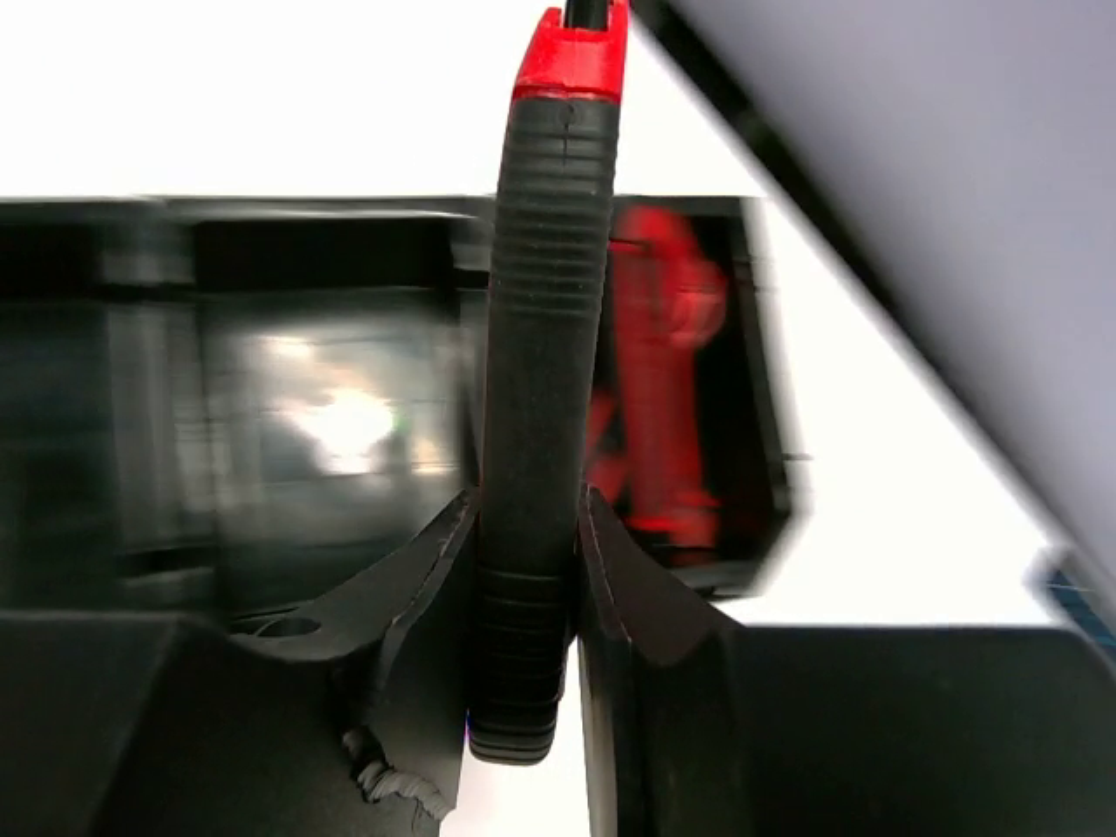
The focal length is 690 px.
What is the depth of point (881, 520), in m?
0.391
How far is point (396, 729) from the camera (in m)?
0.071
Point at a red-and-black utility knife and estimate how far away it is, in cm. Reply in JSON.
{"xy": [564, 121], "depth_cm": 9.2}
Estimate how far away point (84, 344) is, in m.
0.285
